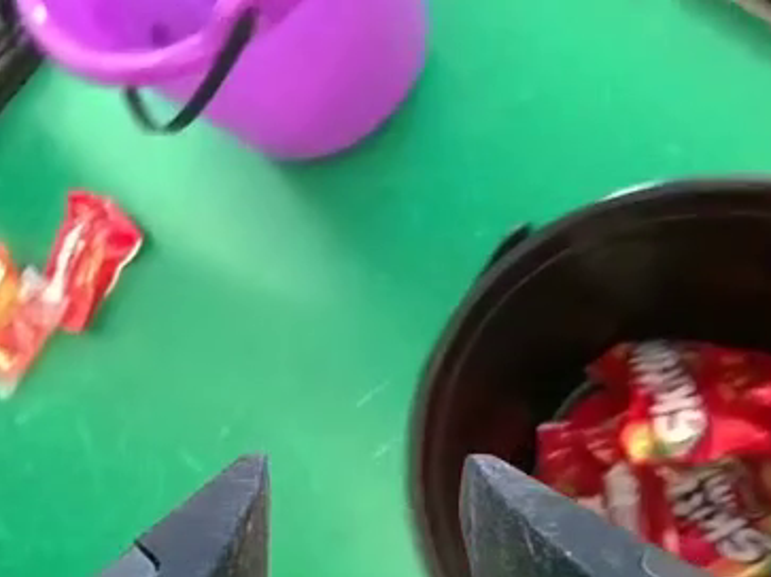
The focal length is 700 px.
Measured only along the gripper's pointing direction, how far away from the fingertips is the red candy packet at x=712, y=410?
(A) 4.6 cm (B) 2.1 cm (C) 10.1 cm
(C)

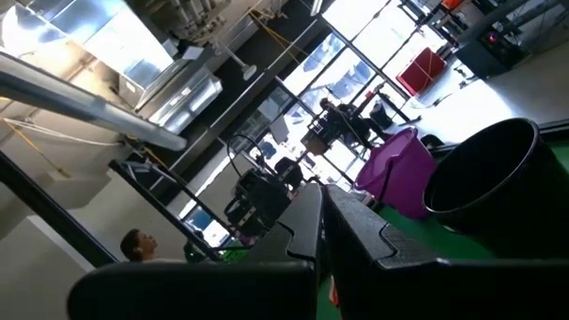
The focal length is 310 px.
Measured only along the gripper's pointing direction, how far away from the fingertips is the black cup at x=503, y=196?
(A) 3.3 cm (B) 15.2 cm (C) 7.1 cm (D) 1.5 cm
(B)

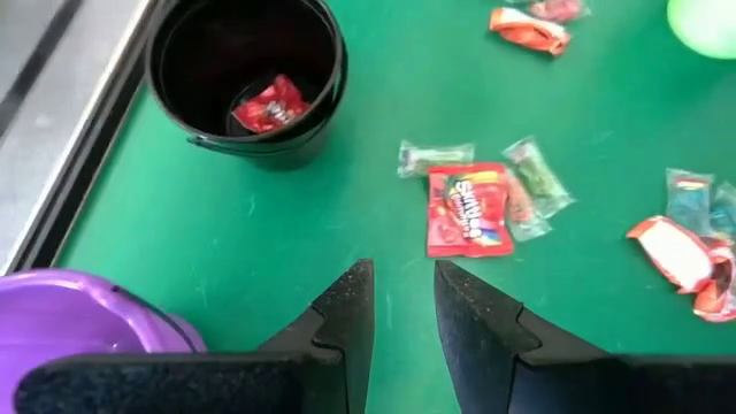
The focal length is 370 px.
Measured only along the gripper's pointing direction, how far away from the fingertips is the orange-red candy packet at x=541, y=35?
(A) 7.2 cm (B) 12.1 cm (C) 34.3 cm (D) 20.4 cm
(C)

